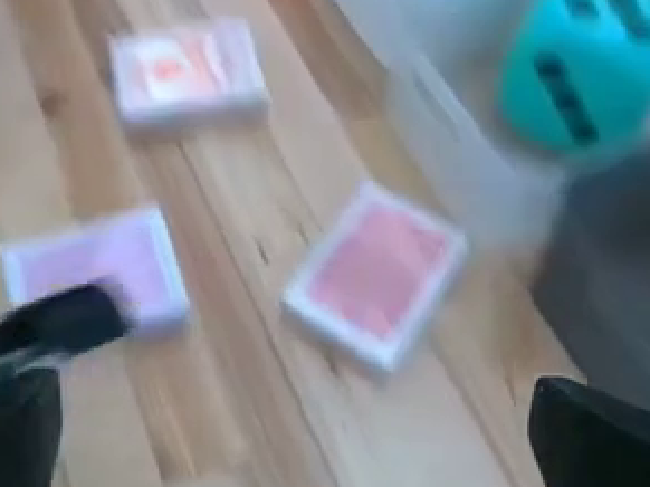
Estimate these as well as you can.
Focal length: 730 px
Input: What's the distance from my viewpoint to the point at (137, 336)?
1. 383 mm
2. 657 mm
3. 223 mm
Output: 1. 383 mm
Input: Give the depth of the point at (325, 409) relative to the camera.
1. 371 mm
2. 244 mm
3. 106 mm
4. 161 mm
Output: 1. 371 mm
Input: Is the point at (481, 275) at a shallower depth than the point at (365, 79)?
1. Yes
2. No
Output: 1. Yes
Input: quick q: the point at (403, 157) under 1000 mm from the cam?
1. Yes
2. No
Output: 1. Yes
Input: Find the depth of the point at (300, 345).
1. 389 mm
2. 761 mm
Output: 1. 389 mm
Input: Taking depth into account, what's the distance between the point at (300, 345) and the point at (325, 409)?
1. 55 mm
2. 79 mm
3. 26 mm
4. 38 mm
Output: 4. 38 mm
Input: Depth of the point at (559, 126) from the viewer?
1. 277 mm
2. 439 mm
Output: 2. 439 mm
